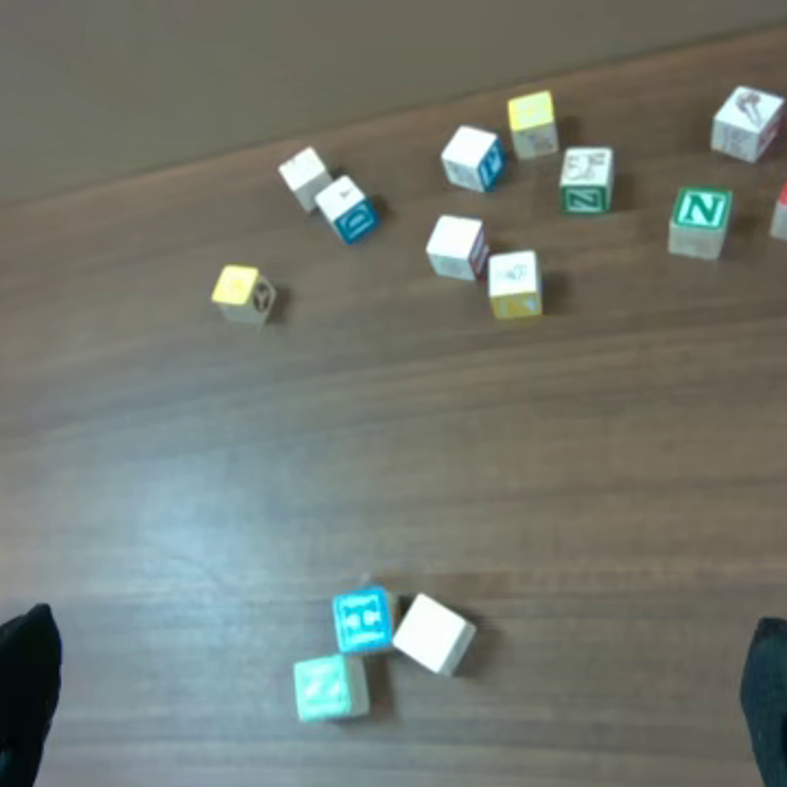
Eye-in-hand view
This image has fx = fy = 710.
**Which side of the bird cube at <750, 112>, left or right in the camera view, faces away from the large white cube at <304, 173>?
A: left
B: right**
B

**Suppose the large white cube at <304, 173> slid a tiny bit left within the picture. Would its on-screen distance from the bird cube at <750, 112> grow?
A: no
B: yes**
B

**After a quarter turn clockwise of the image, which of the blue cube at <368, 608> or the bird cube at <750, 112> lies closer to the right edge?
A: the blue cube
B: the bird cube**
B

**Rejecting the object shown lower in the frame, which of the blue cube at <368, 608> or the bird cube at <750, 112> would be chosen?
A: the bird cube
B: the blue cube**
A

